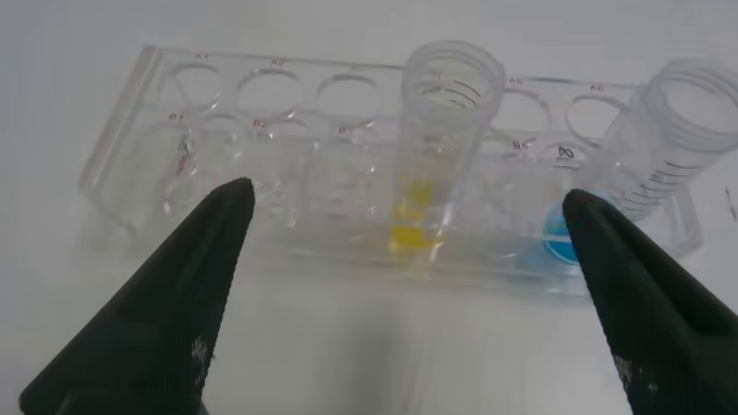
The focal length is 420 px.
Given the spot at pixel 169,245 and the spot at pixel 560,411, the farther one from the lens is the spot at pixel 560,411.
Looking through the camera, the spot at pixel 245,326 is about 21cm away.
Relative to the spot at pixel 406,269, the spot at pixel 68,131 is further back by 5cm.
